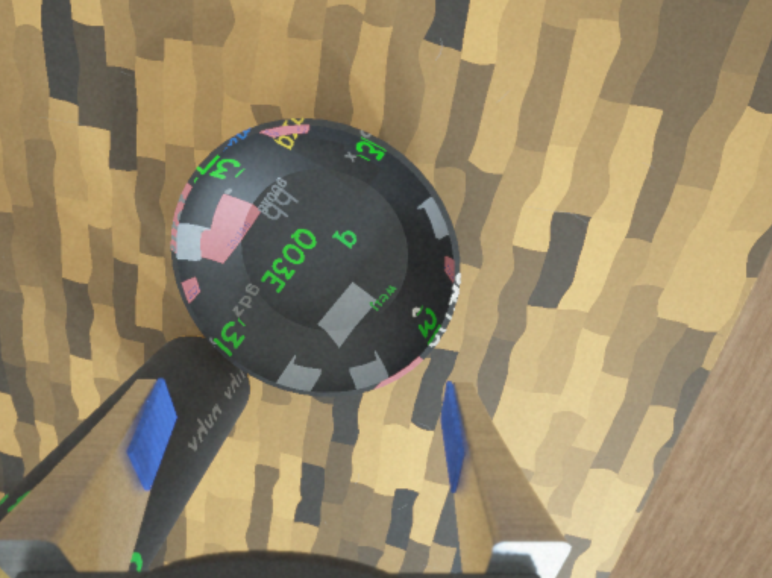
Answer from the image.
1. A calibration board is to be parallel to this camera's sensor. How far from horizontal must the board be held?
24 deg
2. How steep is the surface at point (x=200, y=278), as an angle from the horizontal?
52 deg
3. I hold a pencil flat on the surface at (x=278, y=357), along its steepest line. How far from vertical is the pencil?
41 deg
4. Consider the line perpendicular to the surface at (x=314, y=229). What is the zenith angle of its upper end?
0 deg
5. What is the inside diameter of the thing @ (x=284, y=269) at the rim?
11.6 cm
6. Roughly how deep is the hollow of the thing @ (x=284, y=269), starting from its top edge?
2.2 cm
